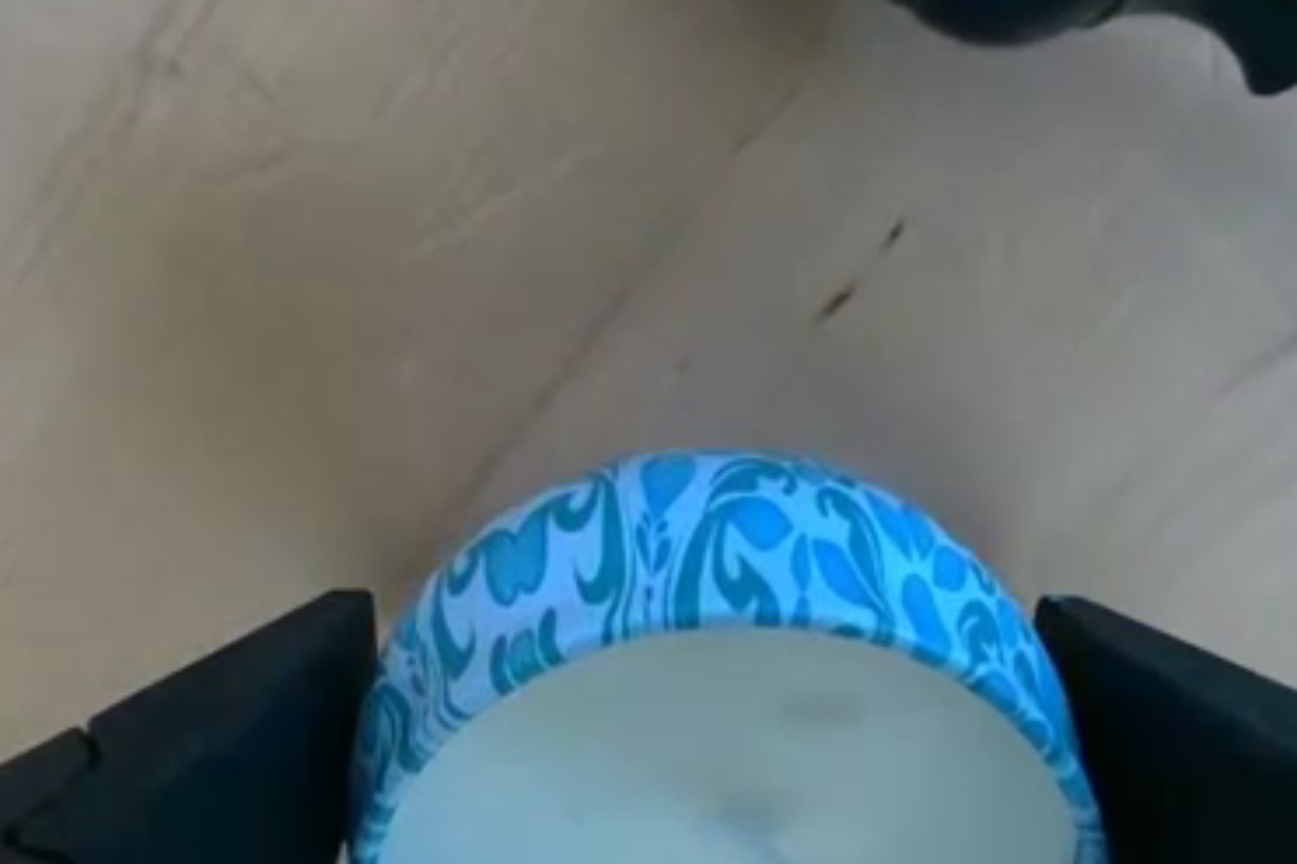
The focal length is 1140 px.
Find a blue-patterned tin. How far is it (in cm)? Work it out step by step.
Position in the image: (728, 767)
Endpoints: (358, 757), (1078, 757)
Span in the image = 1078 - 358 = 720 px
Real span ≈ 5.5 cm
Depth = focal length × real span / span in the image = 1140 × 5.5 / 720 = 8.7 cm
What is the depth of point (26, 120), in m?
0.094
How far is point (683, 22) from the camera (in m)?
0.092
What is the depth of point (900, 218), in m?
0.098
